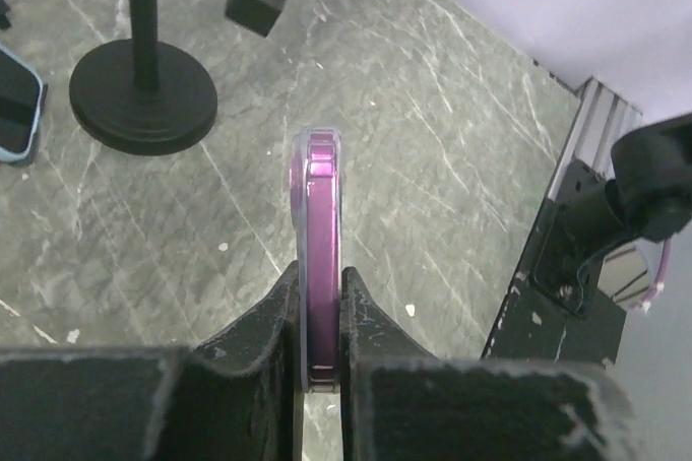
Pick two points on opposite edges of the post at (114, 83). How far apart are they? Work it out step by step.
Actual size ≈ 9.9 cm
Opposite edges: (73, 106), (178, 50)
Apparent size = √((178 − 73)² + (106 − 50)²) = 119 px
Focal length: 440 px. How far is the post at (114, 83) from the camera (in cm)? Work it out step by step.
Distance = focal length × actual size / apparent size = 440 × 9.9 / 119 = 36.6 cm
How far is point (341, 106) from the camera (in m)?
0.442
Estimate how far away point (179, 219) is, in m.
0.332
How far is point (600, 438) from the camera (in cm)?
3.2
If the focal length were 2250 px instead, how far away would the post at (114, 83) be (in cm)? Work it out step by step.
Distance = focal length × actual size / apparent size = 2250 × 9.9 / 119 = 187.2 cm
